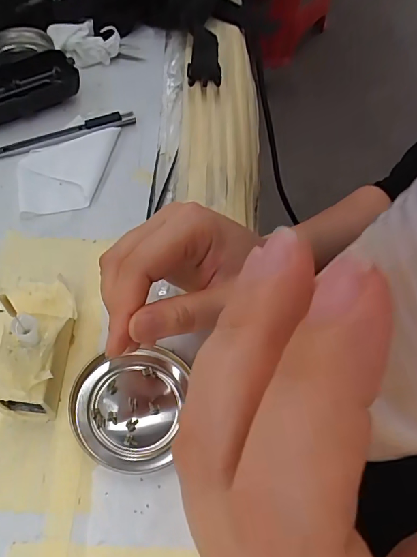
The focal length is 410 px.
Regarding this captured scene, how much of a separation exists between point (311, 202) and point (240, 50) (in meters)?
1.346

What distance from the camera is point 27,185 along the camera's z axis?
0.333 meters

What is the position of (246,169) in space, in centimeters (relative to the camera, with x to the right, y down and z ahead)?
(2.6, -8.6, 36.8)

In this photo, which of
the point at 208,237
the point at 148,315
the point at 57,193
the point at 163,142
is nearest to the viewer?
the point at 148,315

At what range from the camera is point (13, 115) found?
1.218 feet

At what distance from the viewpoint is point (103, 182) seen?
0.343m

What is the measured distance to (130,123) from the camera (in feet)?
1.265

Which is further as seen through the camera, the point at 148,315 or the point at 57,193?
the point at 57,193

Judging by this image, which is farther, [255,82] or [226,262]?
[255,82]

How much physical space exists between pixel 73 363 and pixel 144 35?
369 millimetres

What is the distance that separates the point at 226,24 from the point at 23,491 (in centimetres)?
47.7

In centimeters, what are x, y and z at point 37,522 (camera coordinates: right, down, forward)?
(-9.6, 13.7, 20.3)

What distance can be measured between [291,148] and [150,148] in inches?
58.02

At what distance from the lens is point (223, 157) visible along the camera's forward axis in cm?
36.3

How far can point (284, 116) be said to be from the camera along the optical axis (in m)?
1.775

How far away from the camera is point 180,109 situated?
15.72 inches

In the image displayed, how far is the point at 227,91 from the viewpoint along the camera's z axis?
39.8cm

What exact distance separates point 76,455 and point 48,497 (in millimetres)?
28

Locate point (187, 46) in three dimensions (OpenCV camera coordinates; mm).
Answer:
(-29, -223, 447)

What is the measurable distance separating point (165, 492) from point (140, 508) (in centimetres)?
1.7

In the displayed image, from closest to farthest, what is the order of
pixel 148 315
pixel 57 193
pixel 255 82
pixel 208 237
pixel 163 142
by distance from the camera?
1. pixel 148 315
2. pixel 208 237
3. pixel 57 193
4. pixel 163 142
5. pixel 255 82

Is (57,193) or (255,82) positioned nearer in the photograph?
(57,193)

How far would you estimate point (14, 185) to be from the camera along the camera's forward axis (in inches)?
13.05
